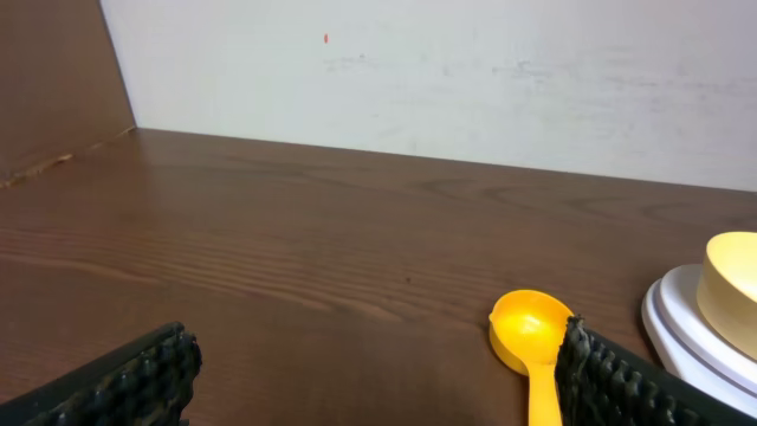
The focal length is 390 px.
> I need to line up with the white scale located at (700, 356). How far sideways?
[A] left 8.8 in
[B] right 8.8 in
B
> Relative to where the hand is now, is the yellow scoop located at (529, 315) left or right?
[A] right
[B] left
A
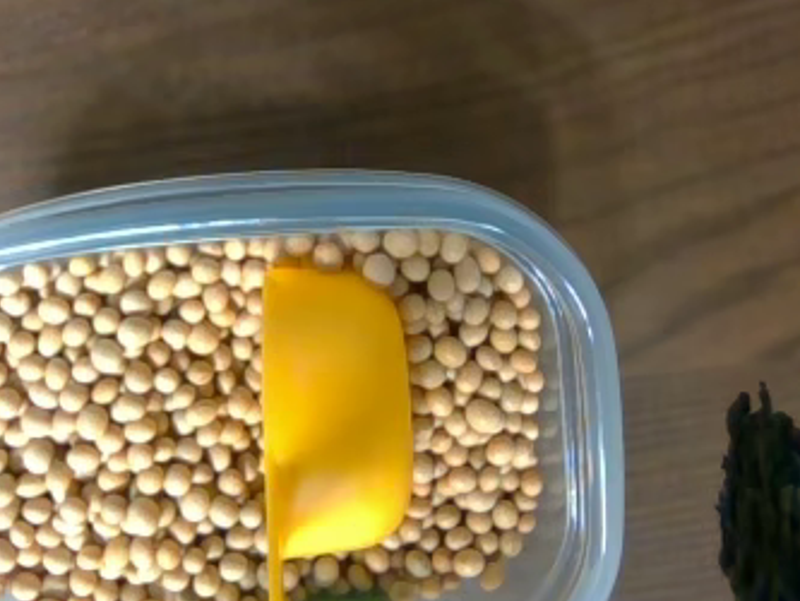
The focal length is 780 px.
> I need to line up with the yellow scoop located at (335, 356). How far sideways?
Right 0.2 in.
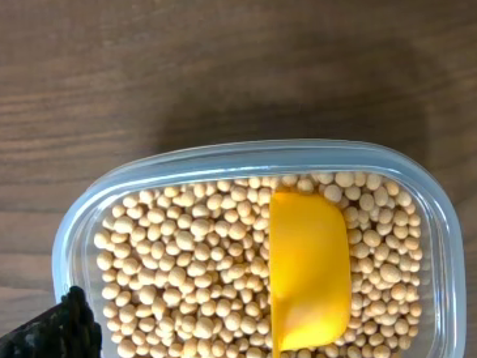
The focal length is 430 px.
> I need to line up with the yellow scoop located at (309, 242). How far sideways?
Right 0.2 in.
